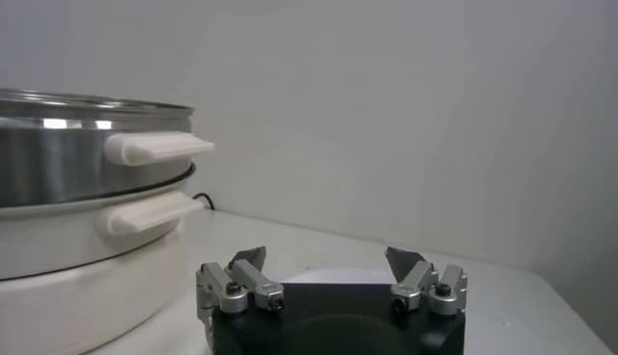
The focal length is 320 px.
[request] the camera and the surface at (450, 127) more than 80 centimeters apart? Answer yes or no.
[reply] no
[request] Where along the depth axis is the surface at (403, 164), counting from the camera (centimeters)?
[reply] 55.2 centimeters from the camera.
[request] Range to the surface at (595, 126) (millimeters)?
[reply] 462 millimeters from the camera.
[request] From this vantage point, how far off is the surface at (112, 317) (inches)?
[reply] That's 11.1 inches.
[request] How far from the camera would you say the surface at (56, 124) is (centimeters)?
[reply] Roughly 21.9 centimeters from the viewpoint.
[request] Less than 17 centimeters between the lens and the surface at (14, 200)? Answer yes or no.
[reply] no
